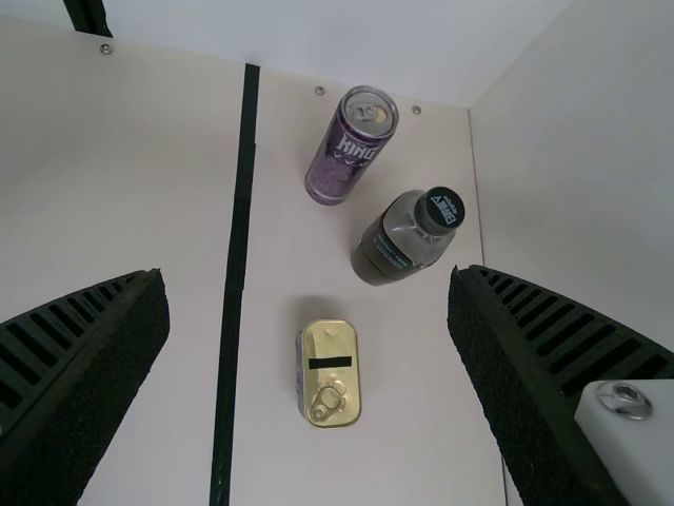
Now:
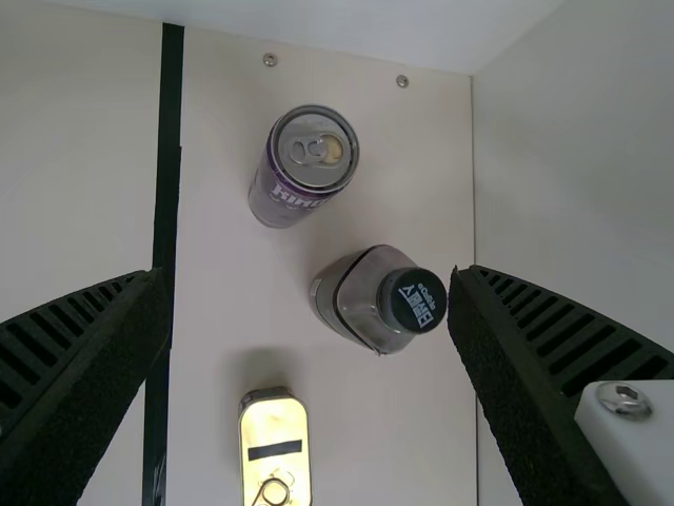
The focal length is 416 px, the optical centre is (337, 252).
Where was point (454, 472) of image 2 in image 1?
[479, 419]
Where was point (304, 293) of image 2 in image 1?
[348, 257]
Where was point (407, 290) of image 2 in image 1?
[436, 199]
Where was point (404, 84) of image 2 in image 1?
[418, 112]
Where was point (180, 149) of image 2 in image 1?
[255, 145]
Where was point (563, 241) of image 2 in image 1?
[549, 202]
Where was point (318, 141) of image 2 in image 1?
[371, 108]
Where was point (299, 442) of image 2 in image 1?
[349, 358]
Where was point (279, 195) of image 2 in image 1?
[342, 148]
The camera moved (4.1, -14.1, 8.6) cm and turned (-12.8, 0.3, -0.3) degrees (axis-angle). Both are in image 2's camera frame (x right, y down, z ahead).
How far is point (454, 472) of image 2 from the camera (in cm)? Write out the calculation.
In image 1: (479, 419)
Lens distortion: small
Corrected for the turn = (479, 419) rotated by (12.8, -0.3, 0.3) degrees = (467, 319)
Parallax in y = 319 − 472 = -153 px
Pixels from centre = 319 − 252 = 67 px
Depth = (focal length × move down − pixels from centre × move ahead) ÷ parallax = (416 × (-14.1) − 67 × 8.6) ÷ (-153) = (-5865.6 − 576.2) ÷ (-153) = -6441.8 ÷ (-153) = 42.1 cm
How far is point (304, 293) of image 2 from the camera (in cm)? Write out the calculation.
In image 1: (348, 257)
Lens distortion: small
Corrected for the turn = (348, 257) rotated by (12.8, -0.3, 0.3) degrees = (346, 163)
Parallax in y = 163 − 293 = -130 px
Pixels from centre = 163 − 252 = -89 px
Depth = (focal length × move down − pixels from centre × move ahead) ÷ parallax = (416 × (-14.1) − (-89) × 8.6) ÷ (-130) = (-5865.6 − (-765.4)) ÷ (-130) = -5100.2 ÷ (-130) = 39.2 cm
